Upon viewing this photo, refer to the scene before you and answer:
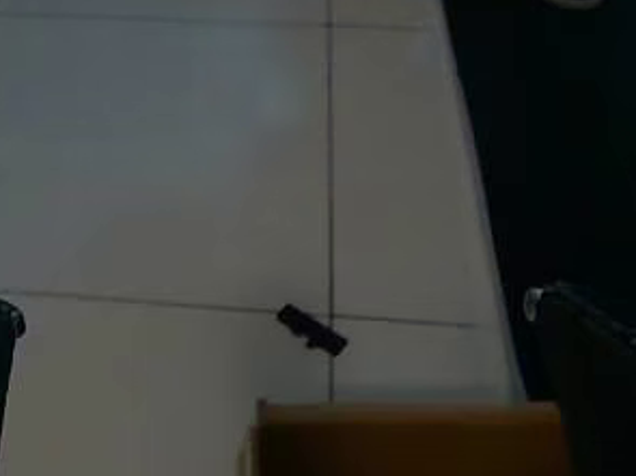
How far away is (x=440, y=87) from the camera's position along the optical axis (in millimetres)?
1227

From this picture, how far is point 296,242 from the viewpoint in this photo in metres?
1.041

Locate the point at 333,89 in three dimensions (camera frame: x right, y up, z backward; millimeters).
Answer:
(19, 202, -1211)

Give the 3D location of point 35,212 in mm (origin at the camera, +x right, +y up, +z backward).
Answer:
(-342, 29, -1035)

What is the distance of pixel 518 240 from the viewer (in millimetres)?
1065

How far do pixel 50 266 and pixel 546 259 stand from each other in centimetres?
56.5

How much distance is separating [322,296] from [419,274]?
11.5 cm

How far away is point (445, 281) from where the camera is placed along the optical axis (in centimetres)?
102.1

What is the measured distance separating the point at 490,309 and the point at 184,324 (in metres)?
0.334

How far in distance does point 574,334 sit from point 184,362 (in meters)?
0.848

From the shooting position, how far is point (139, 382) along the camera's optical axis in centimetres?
91.1

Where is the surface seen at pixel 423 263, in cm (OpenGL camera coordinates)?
(11.7, -3.0, -103.4)

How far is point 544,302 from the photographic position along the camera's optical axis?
122mm

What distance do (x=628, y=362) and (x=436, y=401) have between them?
0.851 metres

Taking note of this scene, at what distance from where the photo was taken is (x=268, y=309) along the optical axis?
0.980 metres

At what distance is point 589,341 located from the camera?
0.105 metres

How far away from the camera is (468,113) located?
1.193m
